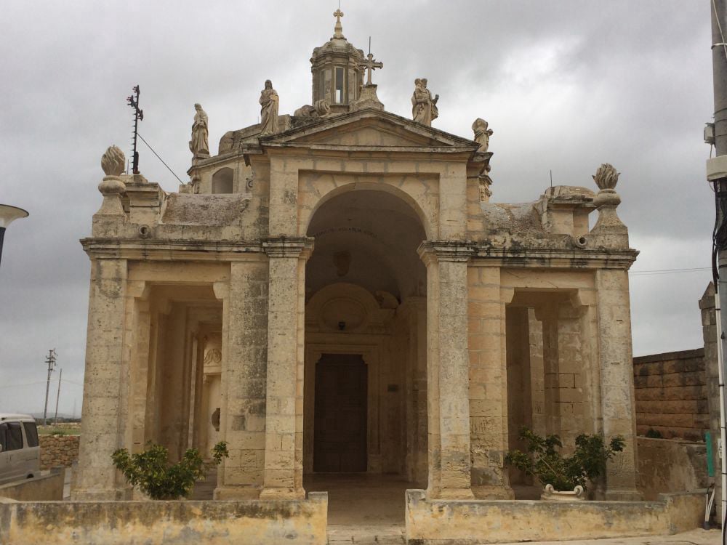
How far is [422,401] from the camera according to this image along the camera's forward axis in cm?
1703

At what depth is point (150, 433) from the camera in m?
14.4

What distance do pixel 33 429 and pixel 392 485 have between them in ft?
25.1

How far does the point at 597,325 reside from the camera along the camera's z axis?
13.4 metres

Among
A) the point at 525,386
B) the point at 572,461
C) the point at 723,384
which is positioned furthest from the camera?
the point at 525,386

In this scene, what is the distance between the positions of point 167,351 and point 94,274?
3815 millimetres

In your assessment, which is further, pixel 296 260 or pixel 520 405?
pixel 520 405

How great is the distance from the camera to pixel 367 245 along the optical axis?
18.6 metres

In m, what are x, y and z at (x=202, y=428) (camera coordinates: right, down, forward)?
(-4.68, 4.53, 21.42)

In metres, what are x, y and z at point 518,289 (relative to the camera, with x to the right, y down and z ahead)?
(2.93, 0.32, 13.91)

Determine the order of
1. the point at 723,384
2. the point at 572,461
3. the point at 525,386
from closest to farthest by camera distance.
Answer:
1. the point at 723,384
2. the point at 572,461
3. the point at 525,386

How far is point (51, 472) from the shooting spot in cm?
1331

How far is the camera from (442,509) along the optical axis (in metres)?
10.5

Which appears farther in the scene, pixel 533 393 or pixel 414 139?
pixel 533 393

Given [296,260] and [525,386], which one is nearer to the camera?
[296,260]

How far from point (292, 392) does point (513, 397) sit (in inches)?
277

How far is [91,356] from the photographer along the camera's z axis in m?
12.5

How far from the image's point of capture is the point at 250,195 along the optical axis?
46.2 feet

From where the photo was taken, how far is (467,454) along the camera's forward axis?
40.2 feet

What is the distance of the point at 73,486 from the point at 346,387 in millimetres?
8390

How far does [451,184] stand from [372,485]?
7.25 m

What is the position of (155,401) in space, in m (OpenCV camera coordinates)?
(-4.24, 2.64, 15.06)

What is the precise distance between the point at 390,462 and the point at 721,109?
42.1 feet
